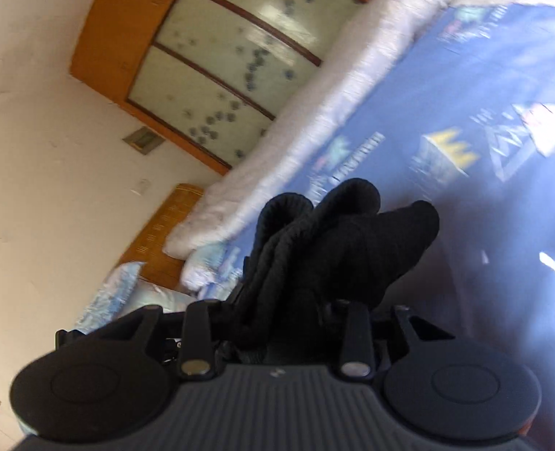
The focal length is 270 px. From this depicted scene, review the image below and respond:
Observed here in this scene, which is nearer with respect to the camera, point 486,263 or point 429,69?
point 486,263

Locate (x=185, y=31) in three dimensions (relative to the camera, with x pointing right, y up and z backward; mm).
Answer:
(-784, 1650, -1766)

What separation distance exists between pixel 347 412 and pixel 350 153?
2.167 feet

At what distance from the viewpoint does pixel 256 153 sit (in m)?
1.651

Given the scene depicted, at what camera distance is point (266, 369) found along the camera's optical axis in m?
0.056

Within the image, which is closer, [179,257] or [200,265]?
[200,265]

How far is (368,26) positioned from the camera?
0.775 m

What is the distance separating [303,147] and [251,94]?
58.96 inches

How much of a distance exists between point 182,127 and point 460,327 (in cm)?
260.2

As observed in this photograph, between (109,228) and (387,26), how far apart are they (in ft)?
5.876

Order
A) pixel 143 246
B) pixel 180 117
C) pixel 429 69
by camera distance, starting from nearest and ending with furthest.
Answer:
pixel 429 69 < pixel 143 246 < pixel 180 117

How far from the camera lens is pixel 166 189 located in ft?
6.603

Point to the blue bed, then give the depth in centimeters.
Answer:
(443,100), 38.9 centimeters

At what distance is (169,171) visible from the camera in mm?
2156

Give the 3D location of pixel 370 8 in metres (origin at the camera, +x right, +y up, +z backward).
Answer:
(0.413, 0.967, -0.865)

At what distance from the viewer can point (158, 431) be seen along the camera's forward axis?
35mm

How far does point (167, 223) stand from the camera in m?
1.724

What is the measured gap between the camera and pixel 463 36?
1.284ft
